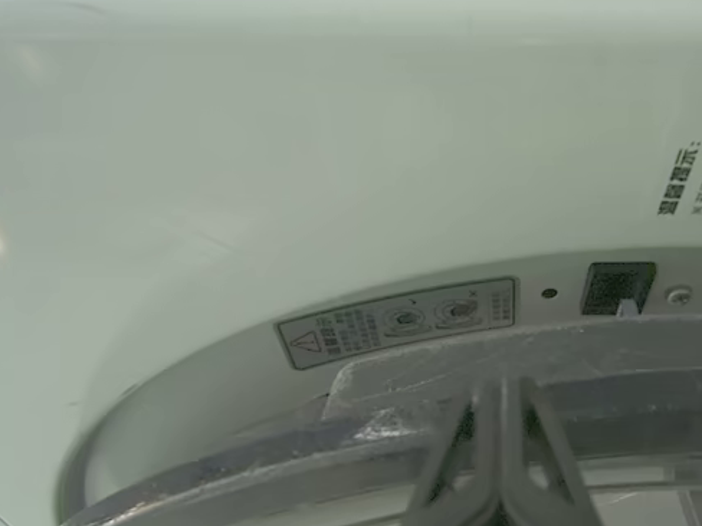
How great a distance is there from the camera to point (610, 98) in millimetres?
135

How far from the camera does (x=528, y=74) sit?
0.443 ft

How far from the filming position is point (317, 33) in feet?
0.445

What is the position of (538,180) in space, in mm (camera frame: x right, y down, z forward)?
(39, -18, 149)

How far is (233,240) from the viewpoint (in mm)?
167

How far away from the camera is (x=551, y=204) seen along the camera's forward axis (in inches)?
5.98

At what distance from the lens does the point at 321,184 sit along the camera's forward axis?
0.512ft

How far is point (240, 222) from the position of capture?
0.164 meters

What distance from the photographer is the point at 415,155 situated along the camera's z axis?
0.491ft

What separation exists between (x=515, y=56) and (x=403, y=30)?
0.068ft

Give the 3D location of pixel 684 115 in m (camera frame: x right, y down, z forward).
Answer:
(0.064, -0.029, 0.134)

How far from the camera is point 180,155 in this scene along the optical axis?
0.156 meters

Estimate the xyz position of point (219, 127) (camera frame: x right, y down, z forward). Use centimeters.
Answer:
(-2.5, -2.6, 15.0)
